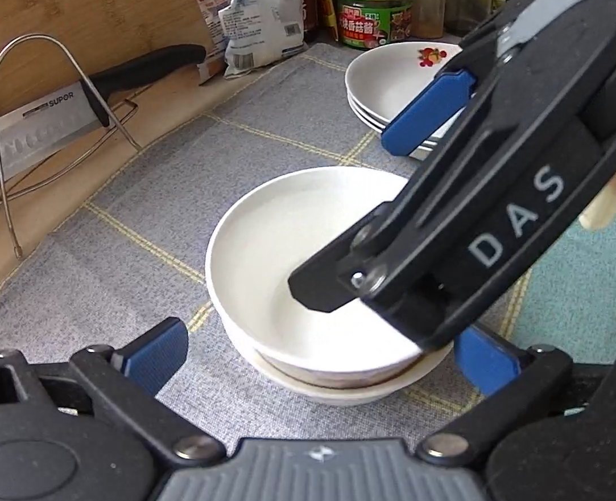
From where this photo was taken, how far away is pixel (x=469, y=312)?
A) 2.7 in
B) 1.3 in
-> A) 2.7 in
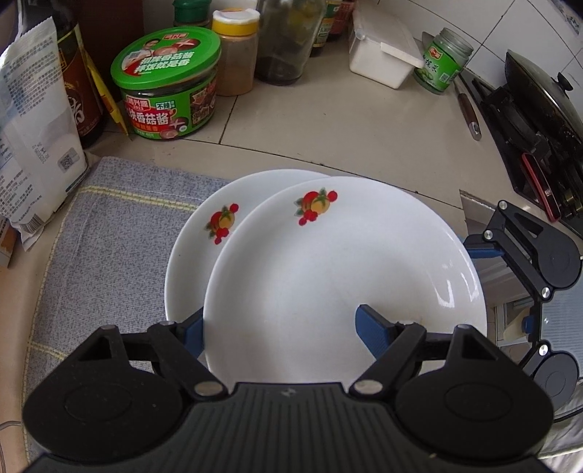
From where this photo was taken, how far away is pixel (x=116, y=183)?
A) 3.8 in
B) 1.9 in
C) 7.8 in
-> C) 7.8 in
